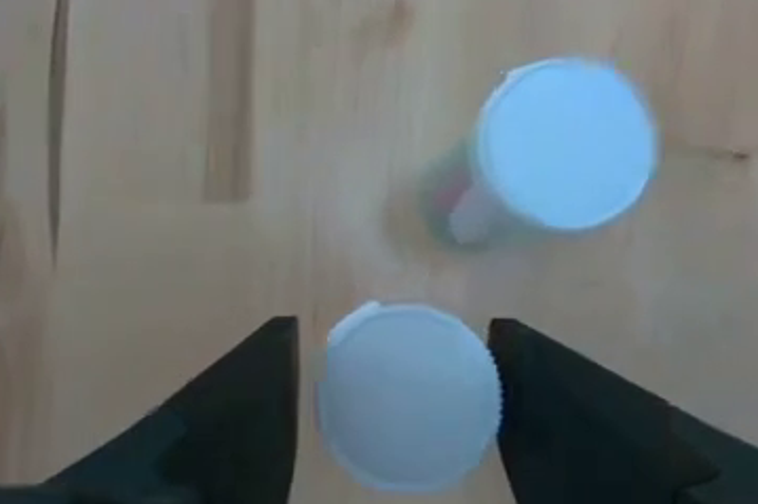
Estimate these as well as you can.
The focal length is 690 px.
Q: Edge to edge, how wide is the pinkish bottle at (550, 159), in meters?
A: 0.03 m
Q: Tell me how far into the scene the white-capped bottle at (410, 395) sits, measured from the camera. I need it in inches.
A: 4 in
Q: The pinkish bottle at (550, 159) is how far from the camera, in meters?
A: 0.10 m
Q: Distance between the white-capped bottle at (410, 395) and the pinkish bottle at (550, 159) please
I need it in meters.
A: 0.04 m
